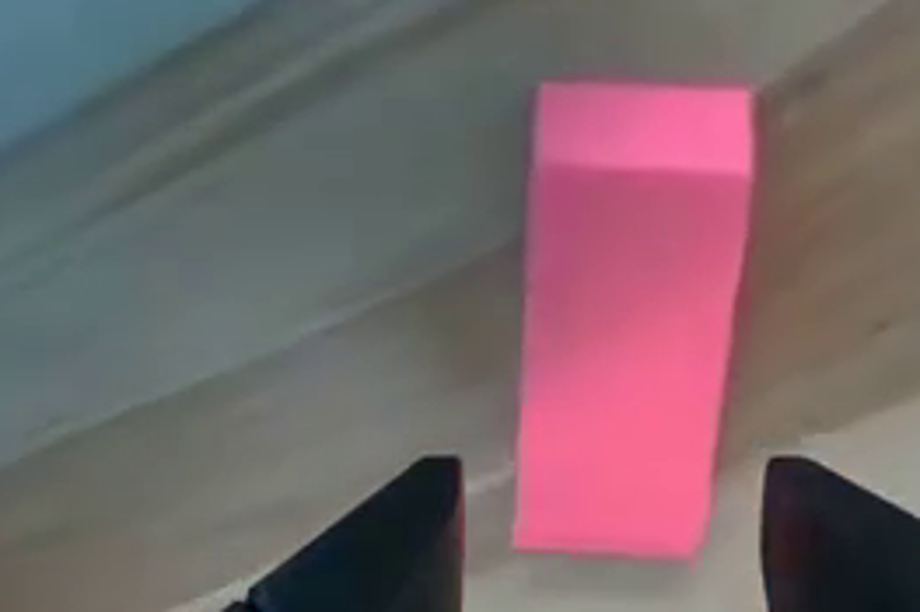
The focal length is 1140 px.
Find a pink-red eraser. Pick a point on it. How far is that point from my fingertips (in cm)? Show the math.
Where the fingertips would meet: at (634, 516), depth ≈ 11.0 cm
Pink-red eraser: at (634, 316), depth ≈ 11.5 cm
Ahead = object depth - fingertip depth = 11.5 - 11.0 = 0.5 cm
Right of the fingertips ≈ 0.1 cm
Down from the fingertips ≈ -1.9 cm
Total distance = √(ahead² + right² + down²) = √(0.5² + 0.1² + (-1.9)²) = 2.0 cm
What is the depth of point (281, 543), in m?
0.134
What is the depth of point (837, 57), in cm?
10.9
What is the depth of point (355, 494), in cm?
13.1
